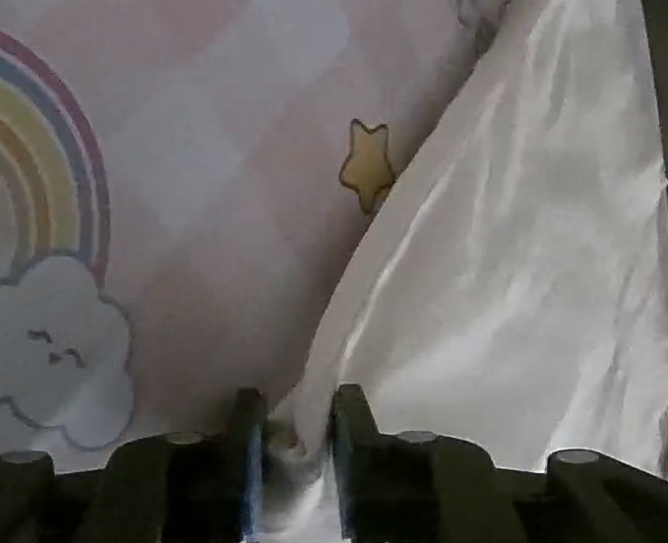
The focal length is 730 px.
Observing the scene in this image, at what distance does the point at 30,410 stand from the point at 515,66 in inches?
7.39

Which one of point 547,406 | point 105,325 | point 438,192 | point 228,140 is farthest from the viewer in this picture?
point 547,406

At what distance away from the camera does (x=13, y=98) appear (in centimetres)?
11.1

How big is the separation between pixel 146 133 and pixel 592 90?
24.4 centimetres

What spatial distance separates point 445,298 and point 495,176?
0.165ft

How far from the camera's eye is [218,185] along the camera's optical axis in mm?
153

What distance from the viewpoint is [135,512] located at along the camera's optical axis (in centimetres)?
8.2

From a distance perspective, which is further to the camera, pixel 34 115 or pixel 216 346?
pixel 216 346

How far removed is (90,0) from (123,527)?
0.297ft

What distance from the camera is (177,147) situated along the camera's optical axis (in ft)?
0.467

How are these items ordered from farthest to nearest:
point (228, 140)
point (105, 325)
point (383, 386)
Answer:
point (383, 386), point (228, 140), point (105, 325)

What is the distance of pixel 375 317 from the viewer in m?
0.179

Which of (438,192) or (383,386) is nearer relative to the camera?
(383,386)

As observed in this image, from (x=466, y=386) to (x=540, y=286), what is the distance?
0.063m

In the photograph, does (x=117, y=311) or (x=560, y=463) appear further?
(x=117, y=311)

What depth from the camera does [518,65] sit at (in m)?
0.239

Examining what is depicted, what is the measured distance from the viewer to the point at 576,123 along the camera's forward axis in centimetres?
29.8

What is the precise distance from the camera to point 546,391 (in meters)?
0.283

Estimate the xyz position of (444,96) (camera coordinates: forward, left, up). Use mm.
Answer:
(227, -35, 55)

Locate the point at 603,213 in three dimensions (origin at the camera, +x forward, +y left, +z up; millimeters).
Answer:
(334, -128, 26)

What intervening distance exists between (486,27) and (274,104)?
0.121 metres

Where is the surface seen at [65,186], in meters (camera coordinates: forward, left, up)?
(0.122, 0.047, 0.015)

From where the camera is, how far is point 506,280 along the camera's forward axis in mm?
240
